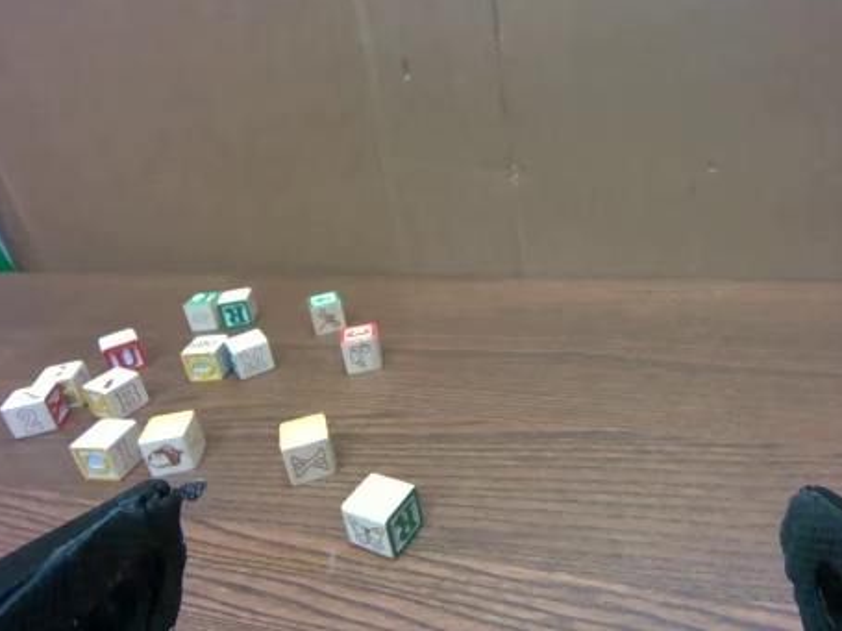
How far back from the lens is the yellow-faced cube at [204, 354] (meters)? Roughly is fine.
Around 0.51 meters.
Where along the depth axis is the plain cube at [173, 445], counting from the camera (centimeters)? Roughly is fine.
Looks like 40 centimeters.
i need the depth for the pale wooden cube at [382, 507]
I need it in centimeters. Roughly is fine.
Maybe 32 centimeters.
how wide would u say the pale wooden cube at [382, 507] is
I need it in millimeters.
Just about 42 millimeters.
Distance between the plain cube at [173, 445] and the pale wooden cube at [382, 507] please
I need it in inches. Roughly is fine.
About 7 inches.
